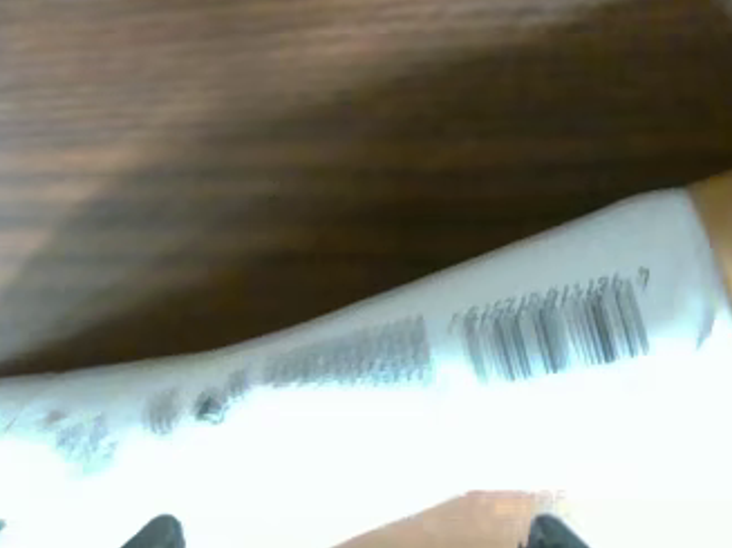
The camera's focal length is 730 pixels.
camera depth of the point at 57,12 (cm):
13.0
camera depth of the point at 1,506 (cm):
18.2
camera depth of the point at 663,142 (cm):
13.6
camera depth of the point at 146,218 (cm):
15.4
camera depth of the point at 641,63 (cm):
12.8
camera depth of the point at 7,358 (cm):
18.2
